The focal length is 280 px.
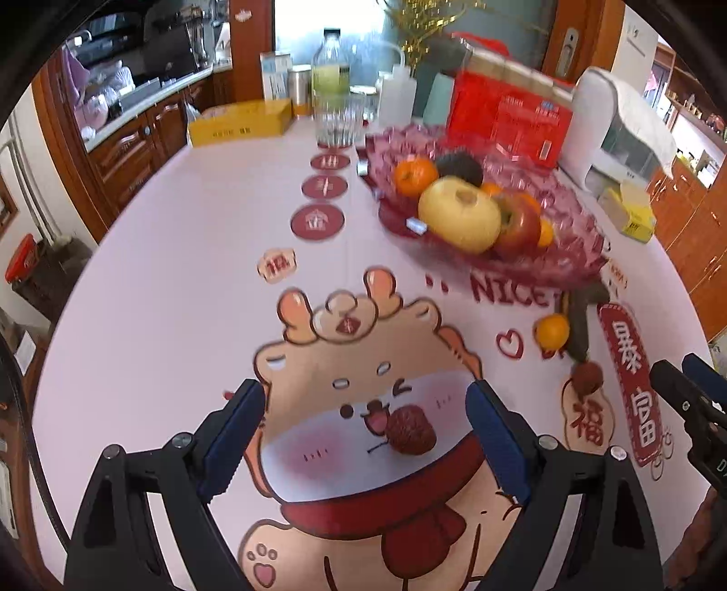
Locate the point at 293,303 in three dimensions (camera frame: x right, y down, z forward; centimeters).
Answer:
(-5.4, -0.4, 21.9)

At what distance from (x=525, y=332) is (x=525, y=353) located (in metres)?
0.022

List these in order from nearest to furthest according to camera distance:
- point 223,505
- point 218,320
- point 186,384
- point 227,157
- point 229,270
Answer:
point 223,505
point 186,384
point 218,320
point 229,270
point 227,157

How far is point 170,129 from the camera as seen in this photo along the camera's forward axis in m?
1.035

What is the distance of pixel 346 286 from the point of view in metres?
0.232

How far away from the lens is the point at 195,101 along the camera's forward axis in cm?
115.1

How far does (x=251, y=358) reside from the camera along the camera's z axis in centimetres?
19.0

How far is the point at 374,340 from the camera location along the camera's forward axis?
20.6cm

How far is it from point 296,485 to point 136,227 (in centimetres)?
34.9

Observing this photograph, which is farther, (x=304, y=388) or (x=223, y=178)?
(x=223, y=178)

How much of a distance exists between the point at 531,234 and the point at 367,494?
251 mm

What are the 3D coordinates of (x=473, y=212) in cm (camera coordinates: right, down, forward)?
(8.7, -7.4, 19.6)

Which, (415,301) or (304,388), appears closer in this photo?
(304,388)

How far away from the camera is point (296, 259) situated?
0.244 m

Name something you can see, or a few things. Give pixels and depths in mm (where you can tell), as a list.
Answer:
- yellow apple (459, 218): 197 mm
- pink glass fruit bowl (567, 268)
- yellow tin (241, 120): 363 mm
- red lychee (411, 428): 171 mm

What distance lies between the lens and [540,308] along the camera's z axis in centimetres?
23.7

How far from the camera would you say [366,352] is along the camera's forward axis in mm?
201

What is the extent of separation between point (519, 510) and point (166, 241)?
16.24 inches
